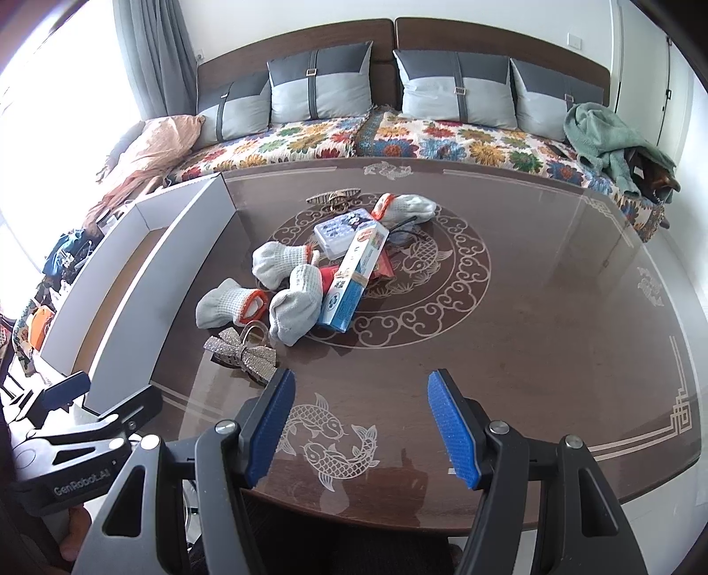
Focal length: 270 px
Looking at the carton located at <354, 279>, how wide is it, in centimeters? Best guess: 4.3 cm.
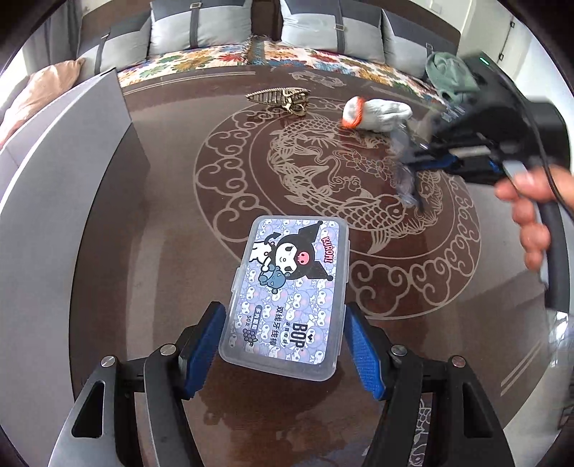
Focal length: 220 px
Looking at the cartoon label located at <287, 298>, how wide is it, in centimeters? Best guess: 4.8 cm.
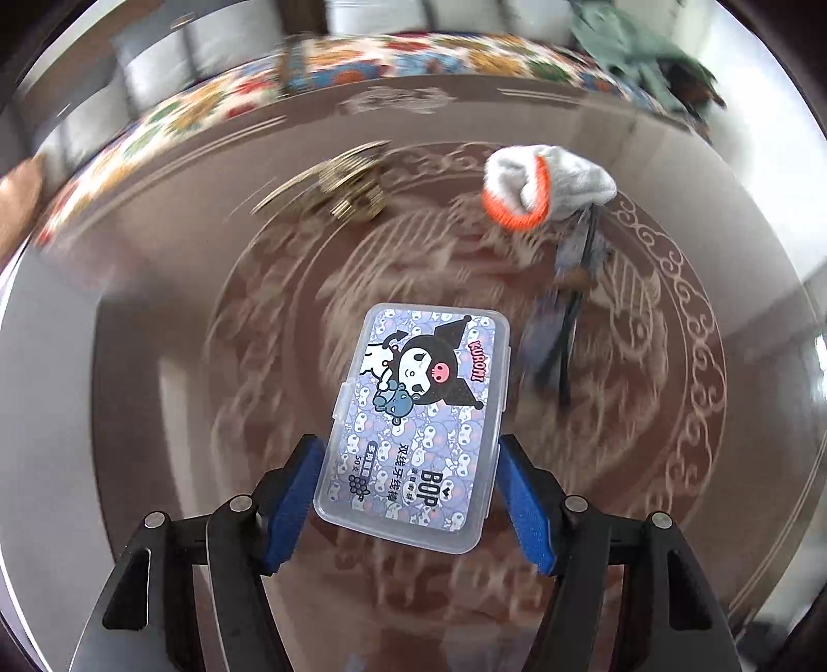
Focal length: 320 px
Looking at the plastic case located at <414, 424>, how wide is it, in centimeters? Best guess: 6.0 cm.
